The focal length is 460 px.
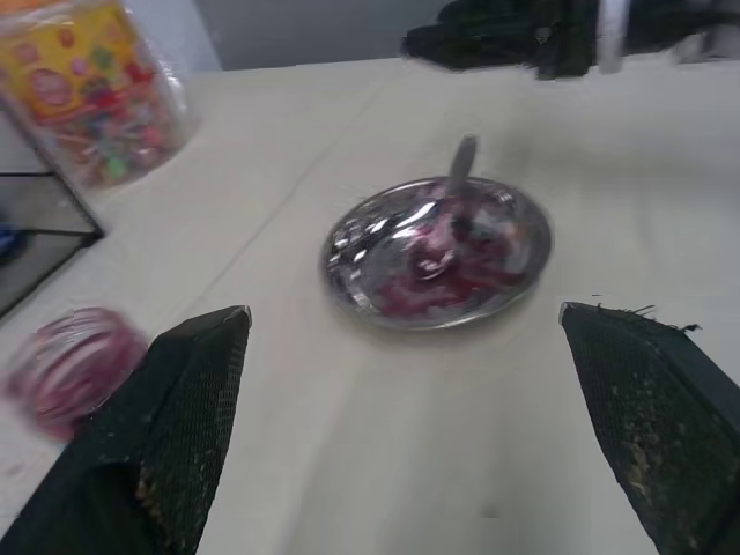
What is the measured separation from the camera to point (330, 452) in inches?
8.68

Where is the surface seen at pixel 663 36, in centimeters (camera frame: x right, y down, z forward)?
(14.2, -11.9, 22.1)

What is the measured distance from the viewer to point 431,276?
0.28m

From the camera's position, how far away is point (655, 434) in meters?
0.07

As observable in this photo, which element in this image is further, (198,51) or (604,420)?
(198,51)

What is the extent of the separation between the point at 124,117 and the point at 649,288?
506 mm

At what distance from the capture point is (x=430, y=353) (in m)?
0.25

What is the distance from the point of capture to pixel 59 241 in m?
0.44

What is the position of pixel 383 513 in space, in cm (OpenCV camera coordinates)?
(0.5, 10.0, 19.4)

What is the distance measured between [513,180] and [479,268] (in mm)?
106

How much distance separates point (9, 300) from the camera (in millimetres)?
384

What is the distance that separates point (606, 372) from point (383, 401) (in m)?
0.16

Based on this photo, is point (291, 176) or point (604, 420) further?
point (291, 176)

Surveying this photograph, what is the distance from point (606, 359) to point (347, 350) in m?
0.19

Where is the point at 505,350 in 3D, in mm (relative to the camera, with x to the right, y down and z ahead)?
(70, 37, 238)

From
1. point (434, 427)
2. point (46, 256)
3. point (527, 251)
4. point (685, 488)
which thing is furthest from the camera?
point (46, 256)

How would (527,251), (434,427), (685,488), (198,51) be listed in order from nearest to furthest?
(685,488) < (434,427) < (527,251) < (198,51)

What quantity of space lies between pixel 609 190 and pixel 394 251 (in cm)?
15.3

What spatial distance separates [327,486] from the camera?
209mm

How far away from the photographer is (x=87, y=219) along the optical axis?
1.379 feet

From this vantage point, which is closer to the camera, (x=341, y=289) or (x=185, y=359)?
(x=185, y=359)

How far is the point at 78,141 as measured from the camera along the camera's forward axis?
47.2 cm

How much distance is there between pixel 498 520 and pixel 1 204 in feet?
1.66
